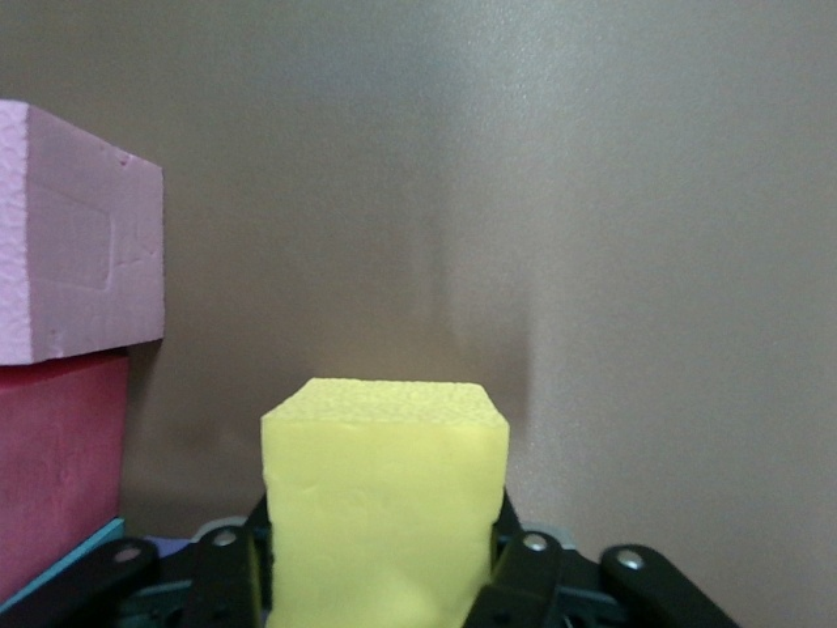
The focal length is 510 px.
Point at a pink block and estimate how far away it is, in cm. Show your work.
Pixel: (80, 199)
Edge pixels: (81, 131), (81, 353)
Apparent size = 353 − 131 = 222 px
Physical size ≈ 5.9 cm
Distance = focal length × physical size / apparent size = 510 × 5.9 / 222 = 13.6 cm
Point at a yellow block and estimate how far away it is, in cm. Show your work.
Pixel: (385, 471)
Edge pixels: (268, 503), (500, 503)
Apparent size = 500 − 268 = 232 px
Physical size ≈ 5.6 cm
Distance = focal length × physical size / apparent size = 510 × 5.6 / 232 = 12.3 cm
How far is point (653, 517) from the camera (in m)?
0.182
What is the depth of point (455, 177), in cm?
17.3
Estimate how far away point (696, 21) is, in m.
0.170
